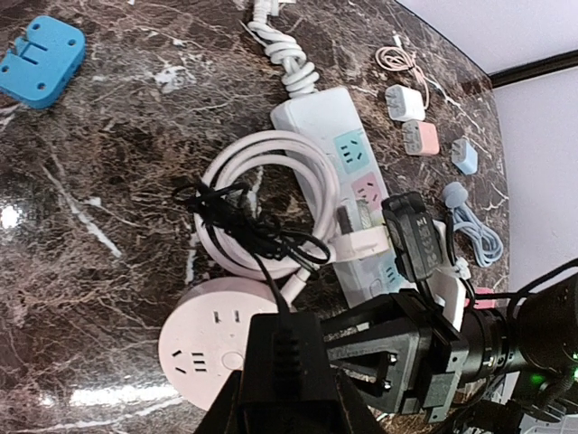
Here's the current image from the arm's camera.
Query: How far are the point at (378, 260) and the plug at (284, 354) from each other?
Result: 8.4in.
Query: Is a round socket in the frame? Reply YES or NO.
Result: YES.
